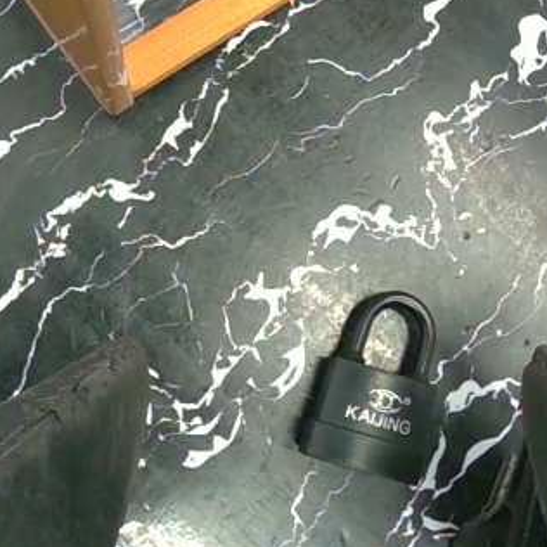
Q: How wide should I open the fingers to get around the black padlock?
(1) 9.4 centimeters (2) 26.8 centimeters (3) 5.6 centimeters (4) 15.9 centimeters
A: (3)
Q: Length of the black padlock (longest side)?
(1) 5.4 centimeters (2) 8.6 centimeters
A: (2)
Q: Please report the distance between the lens and the black padlock.
(1) 48.8 centimeters (2) 34.0 centimeters
A: (2)
